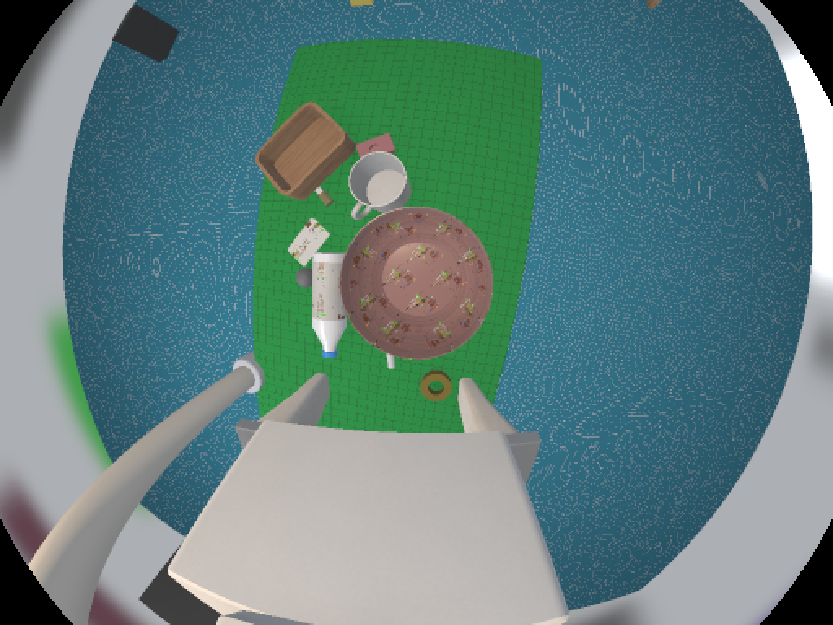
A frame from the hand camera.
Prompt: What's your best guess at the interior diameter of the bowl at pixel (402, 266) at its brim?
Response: approx. 24.1 cm

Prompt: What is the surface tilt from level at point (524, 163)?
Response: approx. 0 deg

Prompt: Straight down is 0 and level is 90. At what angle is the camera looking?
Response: approx. 13 deg

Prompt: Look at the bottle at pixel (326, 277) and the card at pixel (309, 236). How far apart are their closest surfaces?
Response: approx. 1.9 cm

